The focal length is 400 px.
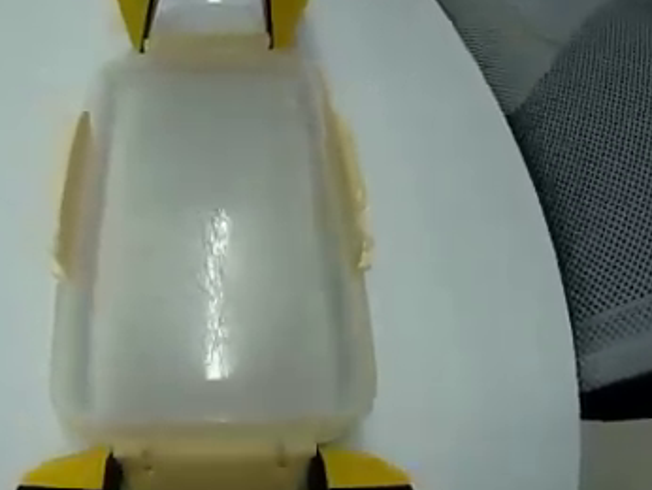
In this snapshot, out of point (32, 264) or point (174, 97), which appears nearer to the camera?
point (32, 264)

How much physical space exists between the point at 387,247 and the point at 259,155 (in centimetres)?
6.8

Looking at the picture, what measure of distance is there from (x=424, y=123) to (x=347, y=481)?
7.03 inches

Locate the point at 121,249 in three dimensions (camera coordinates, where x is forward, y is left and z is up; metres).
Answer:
(0.138, 0.077, -0.001)

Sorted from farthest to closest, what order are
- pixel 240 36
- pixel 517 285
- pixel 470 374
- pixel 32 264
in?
pixel 240 36 → pixel 517 285 → pixel 470 374 → pixel 32 264

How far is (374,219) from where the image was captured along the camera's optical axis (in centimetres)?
17.2

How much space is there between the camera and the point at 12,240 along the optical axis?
13.0 cm

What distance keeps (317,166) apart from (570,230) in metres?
0.155

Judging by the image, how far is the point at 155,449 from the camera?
9.6 centimetres

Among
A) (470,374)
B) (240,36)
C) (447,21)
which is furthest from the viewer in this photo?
(447,21)

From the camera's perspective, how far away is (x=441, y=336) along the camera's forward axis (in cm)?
15.8

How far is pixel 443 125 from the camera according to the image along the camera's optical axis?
210 mm

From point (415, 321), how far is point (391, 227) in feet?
0.137

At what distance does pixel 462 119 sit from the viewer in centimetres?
21.7

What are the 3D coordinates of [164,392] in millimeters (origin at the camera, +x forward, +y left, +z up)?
(120, 53, -50)

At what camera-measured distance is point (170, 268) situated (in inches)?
5.53

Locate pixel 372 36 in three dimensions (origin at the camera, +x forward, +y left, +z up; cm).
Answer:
(23.4, -3.6, 13.3)

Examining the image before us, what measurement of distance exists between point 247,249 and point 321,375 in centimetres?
5.5

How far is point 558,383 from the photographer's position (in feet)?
0.537

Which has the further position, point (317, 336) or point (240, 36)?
point (240, 36)

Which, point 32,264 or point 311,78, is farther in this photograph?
point 311,78

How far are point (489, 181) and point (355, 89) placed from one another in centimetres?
8.6

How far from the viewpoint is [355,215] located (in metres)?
0.167
